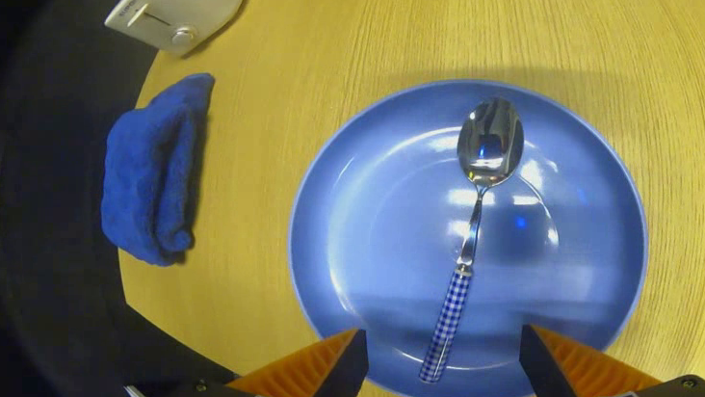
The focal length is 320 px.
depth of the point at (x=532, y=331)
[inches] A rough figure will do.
It's roughly 5 in from the lens.

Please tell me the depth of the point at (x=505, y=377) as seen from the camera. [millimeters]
145 mm from the camera.

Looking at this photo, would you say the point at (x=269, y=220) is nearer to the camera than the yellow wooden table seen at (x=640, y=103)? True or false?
False

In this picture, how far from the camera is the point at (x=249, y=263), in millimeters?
254 mm or so.

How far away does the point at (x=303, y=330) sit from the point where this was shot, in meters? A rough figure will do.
Depth: 0.23 m.

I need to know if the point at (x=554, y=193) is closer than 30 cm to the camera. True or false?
True

